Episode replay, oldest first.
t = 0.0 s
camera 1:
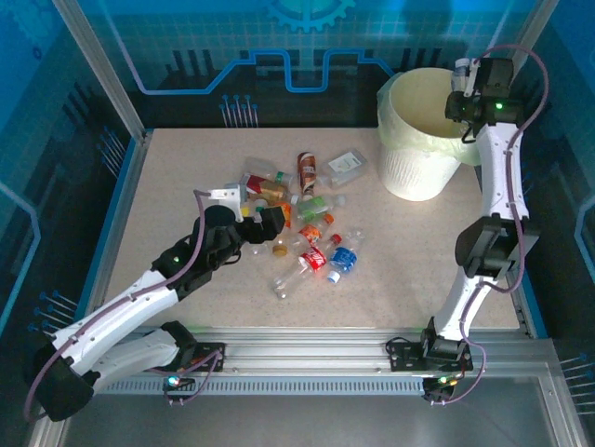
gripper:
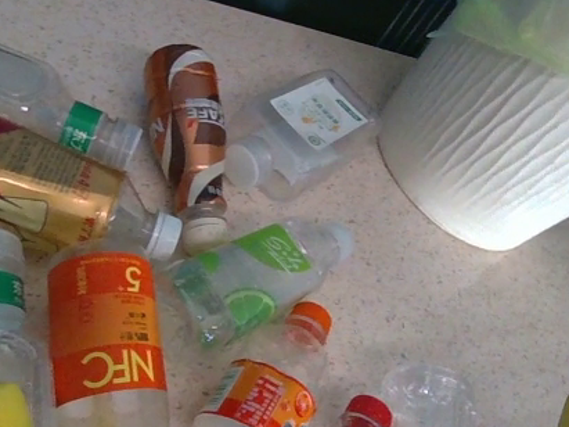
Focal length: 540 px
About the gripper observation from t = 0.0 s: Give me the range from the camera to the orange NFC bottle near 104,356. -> About 26.6 centimetres from the camera.
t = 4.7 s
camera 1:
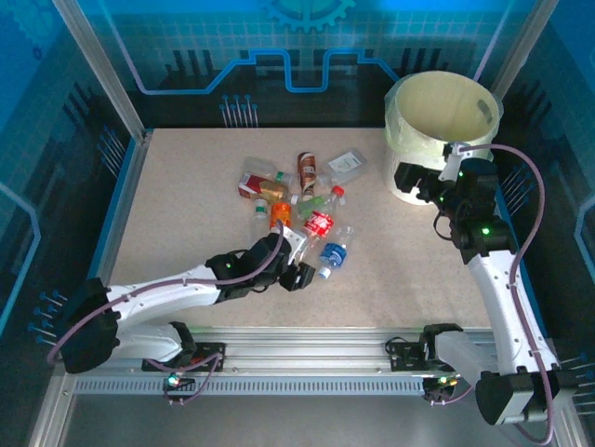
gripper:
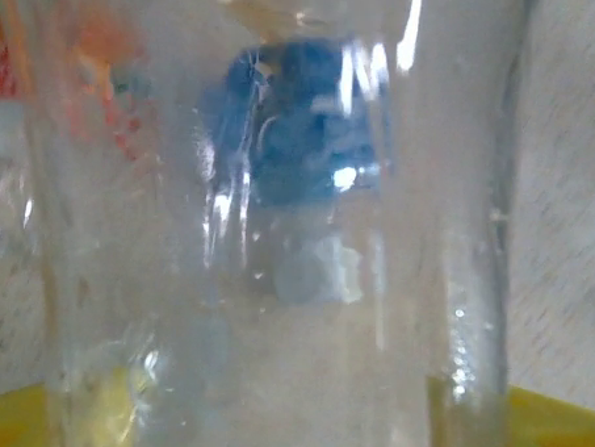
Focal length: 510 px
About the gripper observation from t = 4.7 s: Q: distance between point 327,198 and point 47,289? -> Around 11.6 centimetres, point to point.
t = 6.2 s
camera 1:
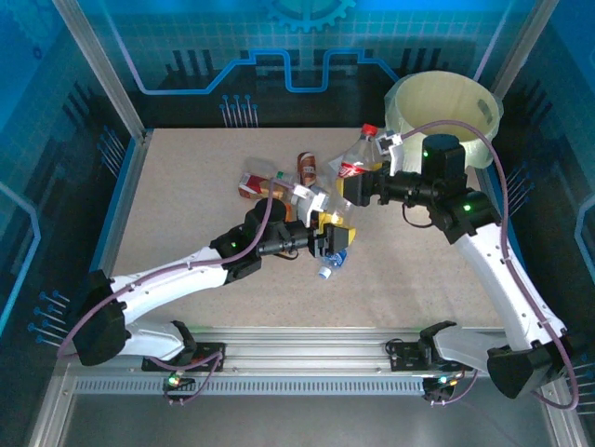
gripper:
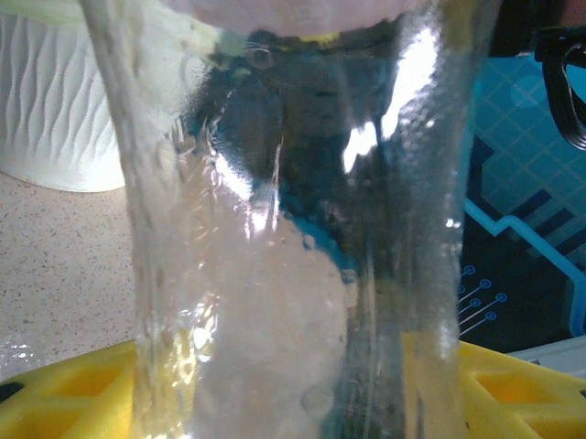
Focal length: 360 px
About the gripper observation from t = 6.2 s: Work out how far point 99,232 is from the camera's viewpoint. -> The camera is 40.4 centimetres from point 99,232.
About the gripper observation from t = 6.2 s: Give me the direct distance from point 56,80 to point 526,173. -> I'd say 55.7 centimetres.
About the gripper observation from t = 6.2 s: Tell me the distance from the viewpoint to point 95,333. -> The depth is 33.0 centimetres.
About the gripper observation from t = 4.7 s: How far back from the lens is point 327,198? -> It's roughly 21.3 centimetres from the lens.
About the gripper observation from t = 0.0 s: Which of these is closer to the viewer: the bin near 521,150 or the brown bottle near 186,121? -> Going with the brown bottle.
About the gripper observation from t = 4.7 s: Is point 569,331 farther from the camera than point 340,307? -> yes
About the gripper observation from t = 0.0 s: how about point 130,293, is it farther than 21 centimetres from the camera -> yes
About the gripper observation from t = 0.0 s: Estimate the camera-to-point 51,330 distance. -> It's roughly 27.9 centimetres from the lens.
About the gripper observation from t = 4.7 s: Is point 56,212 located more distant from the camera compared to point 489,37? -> no
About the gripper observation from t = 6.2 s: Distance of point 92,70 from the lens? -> Somewhere near 31.5 centimetres.
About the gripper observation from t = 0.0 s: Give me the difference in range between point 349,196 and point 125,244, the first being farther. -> About 20.4 centimetres further away.
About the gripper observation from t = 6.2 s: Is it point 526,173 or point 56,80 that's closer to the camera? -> Point 56,80 is closer.
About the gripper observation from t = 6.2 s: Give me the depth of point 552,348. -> It's about 53.3 centimetres away.
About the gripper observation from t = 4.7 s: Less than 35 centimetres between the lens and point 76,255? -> yes
